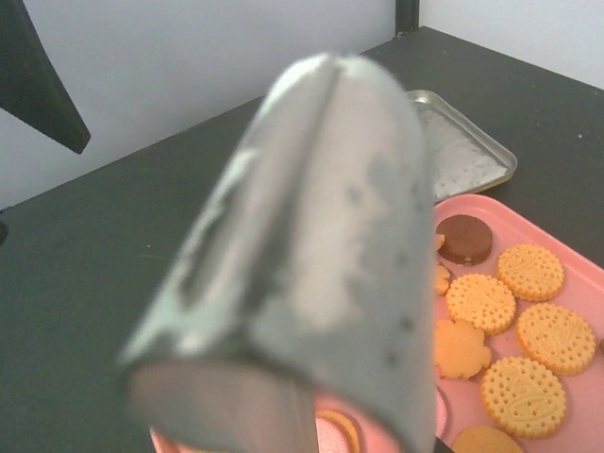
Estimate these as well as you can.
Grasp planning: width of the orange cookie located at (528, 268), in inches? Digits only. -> 1.9
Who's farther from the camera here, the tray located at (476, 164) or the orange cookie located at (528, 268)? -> tray
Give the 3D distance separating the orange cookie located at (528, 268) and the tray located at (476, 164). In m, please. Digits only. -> 0.128
